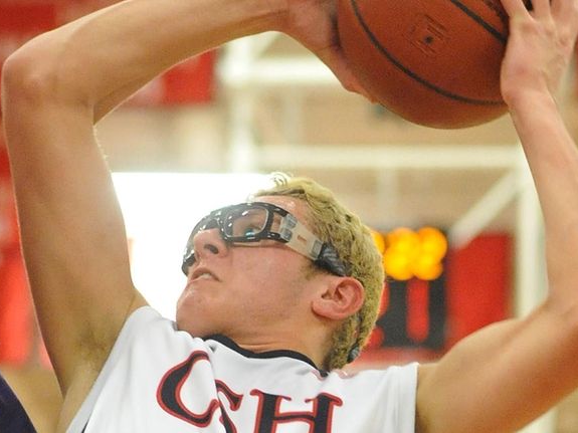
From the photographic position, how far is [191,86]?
9958 millimetres

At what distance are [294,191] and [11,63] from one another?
658 mm

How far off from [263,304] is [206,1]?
57 centimetres

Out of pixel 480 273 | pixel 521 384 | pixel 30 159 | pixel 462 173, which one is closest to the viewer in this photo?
pixel 521 384

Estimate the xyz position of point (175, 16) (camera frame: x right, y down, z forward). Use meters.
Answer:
(-0.21, -0.36, 3.85)

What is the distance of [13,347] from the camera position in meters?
11.1

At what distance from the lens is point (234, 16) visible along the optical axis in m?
3.89

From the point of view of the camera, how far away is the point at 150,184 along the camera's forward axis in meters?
10.8

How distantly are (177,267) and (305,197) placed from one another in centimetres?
634

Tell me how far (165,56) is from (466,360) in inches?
36.1

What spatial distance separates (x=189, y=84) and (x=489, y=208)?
2839 mm

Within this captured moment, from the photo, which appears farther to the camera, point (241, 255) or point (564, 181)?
point (241, 255)

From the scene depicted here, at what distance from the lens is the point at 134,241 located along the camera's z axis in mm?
10617

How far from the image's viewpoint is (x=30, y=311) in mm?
11108

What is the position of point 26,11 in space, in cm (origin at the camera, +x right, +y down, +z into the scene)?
(-127, -99, 1021)

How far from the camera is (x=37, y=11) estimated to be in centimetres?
1017

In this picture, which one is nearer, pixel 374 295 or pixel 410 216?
pixel 374 295

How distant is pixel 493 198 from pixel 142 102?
10.5 ft

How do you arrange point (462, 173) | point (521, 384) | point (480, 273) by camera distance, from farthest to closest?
1. point (462, 173)
2. point (480, 273)
3. point (521, 384)

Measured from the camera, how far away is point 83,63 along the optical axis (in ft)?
12.4

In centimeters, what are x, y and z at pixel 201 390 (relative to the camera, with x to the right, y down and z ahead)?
(-15, 29, 355)

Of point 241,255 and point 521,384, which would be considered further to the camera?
point 241,255

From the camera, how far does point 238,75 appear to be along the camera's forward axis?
1005 cm
